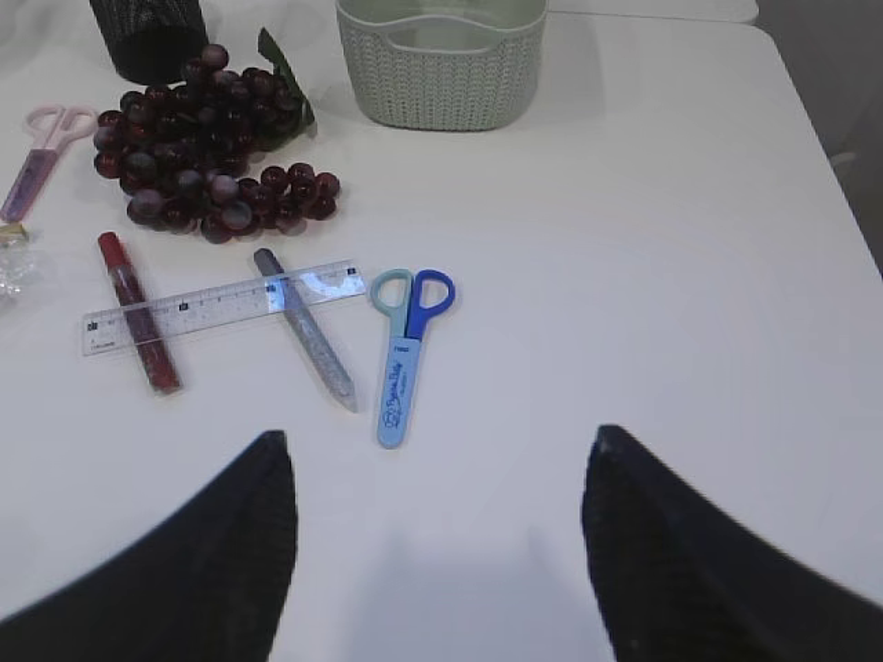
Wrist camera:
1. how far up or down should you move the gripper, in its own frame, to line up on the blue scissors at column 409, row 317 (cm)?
down 10.3
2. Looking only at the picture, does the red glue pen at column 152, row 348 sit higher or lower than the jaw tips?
higher
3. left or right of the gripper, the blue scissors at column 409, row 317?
left
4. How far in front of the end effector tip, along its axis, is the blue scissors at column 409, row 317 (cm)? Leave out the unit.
27.1
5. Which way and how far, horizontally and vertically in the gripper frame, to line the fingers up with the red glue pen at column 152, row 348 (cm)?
left 15.6; down 10.7
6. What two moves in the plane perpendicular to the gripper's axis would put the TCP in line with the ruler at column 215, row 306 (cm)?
left 12.6; down 9.3
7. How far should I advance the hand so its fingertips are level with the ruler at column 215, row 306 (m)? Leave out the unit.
0.267
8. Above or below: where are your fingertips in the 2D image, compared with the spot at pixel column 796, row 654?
above
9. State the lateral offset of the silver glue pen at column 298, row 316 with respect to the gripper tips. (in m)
left 0.077
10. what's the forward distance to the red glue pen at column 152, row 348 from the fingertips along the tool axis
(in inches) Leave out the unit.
9.5
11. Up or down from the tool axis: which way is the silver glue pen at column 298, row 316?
down
